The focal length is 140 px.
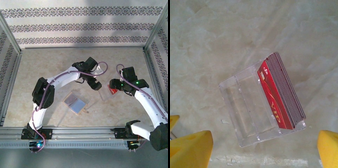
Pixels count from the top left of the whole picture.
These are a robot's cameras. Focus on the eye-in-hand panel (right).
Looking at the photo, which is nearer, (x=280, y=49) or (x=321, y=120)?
(x=321, y=120)

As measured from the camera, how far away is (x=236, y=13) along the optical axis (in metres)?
0.268

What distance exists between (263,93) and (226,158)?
139 mm

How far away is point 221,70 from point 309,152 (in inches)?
8.35

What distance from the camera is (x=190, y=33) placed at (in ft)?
0.978

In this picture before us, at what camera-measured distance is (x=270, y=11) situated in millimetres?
248

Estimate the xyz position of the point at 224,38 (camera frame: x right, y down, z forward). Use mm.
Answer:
(-56, -89, 273)

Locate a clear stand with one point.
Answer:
(244, 117)

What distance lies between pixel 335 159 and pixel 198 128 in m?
0.261

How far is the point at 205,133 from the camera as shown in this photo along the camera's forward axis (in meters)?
0.087

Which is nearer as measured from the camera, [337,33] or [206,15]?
[337,33]

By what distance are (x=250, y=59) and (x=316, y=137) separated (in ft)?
0.572

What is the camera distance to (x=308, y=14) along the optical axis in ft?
0.748

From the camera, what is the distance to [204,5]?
29.2cm

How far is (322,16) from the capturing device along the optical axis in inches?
8.70

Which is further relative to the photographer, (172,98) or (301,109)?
(172,98)

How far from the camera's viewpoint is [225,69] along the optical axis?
0.268 m

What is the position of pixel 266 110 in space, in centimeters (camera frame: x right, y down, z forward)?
(2.2, 4.6, 23.9)
